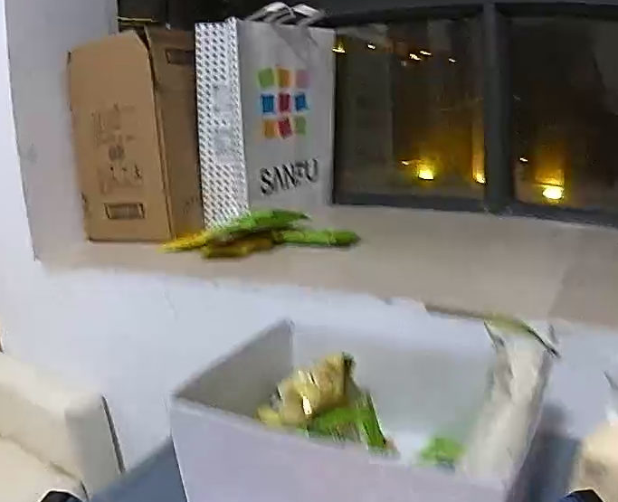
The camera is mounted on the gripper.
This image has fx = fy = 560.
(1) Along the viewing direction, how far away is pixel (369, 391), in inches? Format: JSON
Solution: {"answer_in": 22.7}
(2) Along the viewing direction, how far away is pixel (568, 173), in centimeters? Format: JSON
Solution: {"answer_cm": 99.7}
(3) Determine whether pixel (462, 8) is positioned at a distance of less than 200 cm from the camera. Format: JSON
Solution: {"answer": true}
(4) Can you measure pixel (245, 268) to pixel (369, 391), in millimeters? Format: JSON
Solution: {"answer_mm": 295}
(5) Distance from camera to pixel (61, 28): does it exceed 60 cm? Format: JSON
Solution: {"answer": true}
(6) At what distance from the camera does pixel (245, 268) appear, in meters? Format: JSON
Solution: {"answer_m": 0.794}
